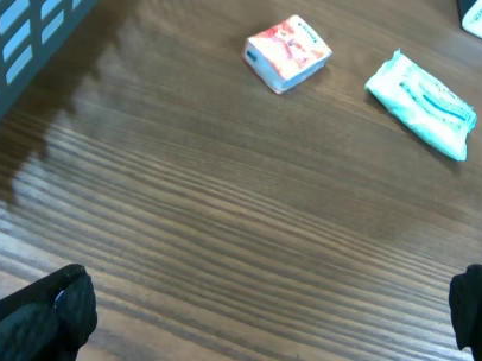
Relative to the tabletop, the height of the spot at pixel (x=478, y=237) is 0.0 inches.
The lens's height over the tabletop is 10.6 inches.
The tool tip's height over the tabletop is 6.9 inches.
